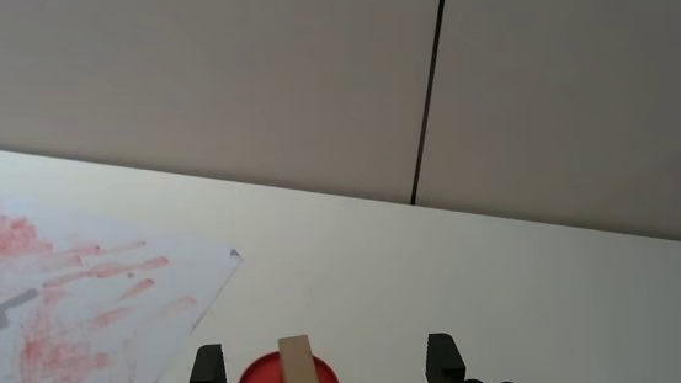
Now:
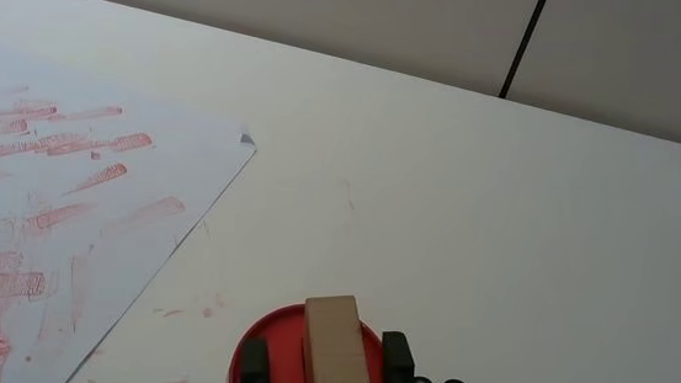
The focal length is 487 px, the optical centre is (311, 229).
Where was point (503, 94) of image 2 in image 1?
[412, 201]
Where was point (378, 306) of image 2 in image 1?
[332, 349]
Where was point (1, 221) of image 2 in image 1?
[73, 323]
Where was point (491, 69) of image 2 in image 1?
[402, 186]
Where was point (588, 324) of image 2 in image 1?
[473, 346]
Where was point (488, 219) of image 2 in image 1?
[405, 287]
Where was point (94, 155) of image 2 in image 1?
[130, 275]
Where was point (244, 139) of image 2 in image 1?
[232, 253]
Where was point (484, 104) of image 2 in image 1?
[400, 210]
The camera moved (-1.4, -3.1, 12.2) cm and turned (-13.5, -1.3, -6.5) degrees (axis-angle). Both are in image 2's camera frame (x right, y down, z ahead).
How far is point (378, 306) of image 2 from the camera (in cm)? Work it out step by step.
Same point in image 1: (332, 349)
Lens distortion: small
Corrected for the turn = (332, 349) rotated by (13.5, 1.3, 6.5) degrees = (335, 234)
Disparity in y = 234 - 306 = -72 px
Pixels from centre = 234 - 229 = 5 px
Depth = (focal length * move down - pixels from centre * move ahead) / disparity = (487 * (-3.1) - 5 * 12.2) / (-72) = (-1509.7 - 61) / (-72) = -1570.7 / (-72) = 21.8 cm
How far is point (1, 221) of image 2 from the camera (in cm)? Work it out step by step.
Same point in image 1: (73, 323)
Lens distortion: small
Corrected for the turn = (73, 323) rotated by (13.5, 1.3, 6.5) degrees = (87, 181)
Disparity in x = 87 - 1 = 86 px
Pixels from centre = 87 - 311 = -224 px
Depth = (focal length * move right - pixels from centre * move ahead) / disparity = (487 * (-1.4) - (-224) * 12.2) / 86 = (-681.8 - (-2732.8)) / 86 = 2051 / 86 = 23.8 cm
